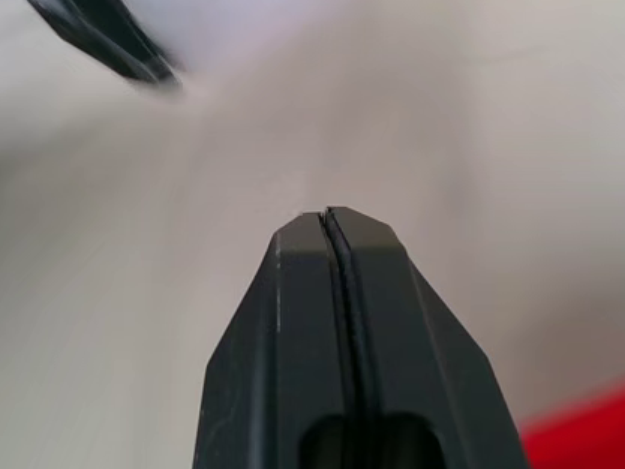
Is it the spot at 134,21 or the spot at 370,345 that's closer to the camera?
Answer: The spot at 370,345.
Looking at this photo, is the spot at 315,315 or the spot at 474,147 farther from where the picture was taken?
Answer: The spot at 474,147.
How far does the camera sit from the spot at 363,291? (Unit: centimetres)
Answer: 7 centimeters.
Taking depth into account, what's the distance between the spot at 384,331 and the spot at 167,39? (Unit: centimetres)
Answer: 8 centimeters.
Q: distance between the spot at 370,345 and the spot at 474,147? (Unit: centimetres)
Answer: 15 centimeters.
What is the distance between the camera and the spot at 167,39? (Unit: centimetres)
Answer: 11 centimeters.
